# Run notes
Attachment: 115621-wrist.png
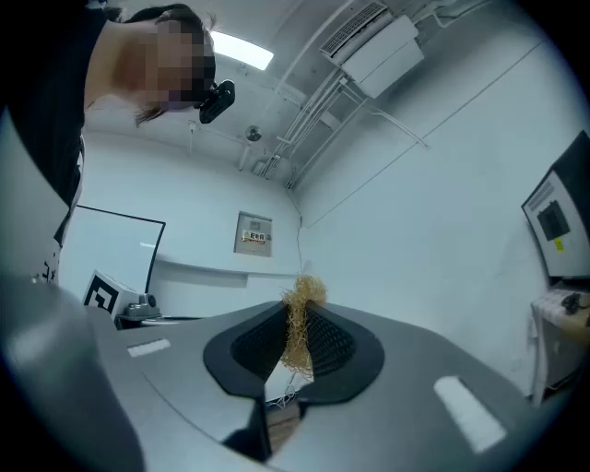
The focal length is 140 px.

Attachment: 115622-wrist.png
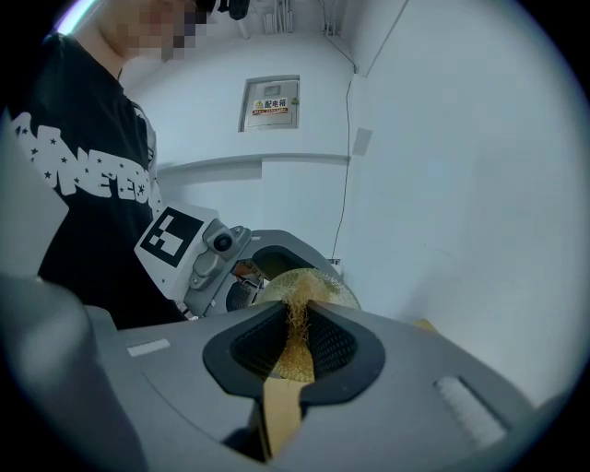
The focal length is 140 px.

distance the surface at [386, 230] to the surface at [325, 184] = 0.6 m
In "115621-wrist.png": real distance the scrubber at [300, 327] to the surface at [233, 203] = 1.9 m
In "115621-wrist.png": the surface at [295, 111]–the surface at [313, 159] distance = 0.8 m
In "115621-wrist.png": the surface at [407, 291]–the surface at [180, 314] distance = 2.0 m
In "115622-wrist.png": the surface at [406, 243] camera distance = 0.5 m
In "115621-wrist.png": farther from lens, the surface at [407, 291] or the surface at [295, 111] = the surface at [295, 111]
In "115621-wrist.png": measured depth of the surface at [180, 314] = 1.0 m
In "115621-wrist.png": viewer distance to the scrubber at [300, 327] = 0.1 m
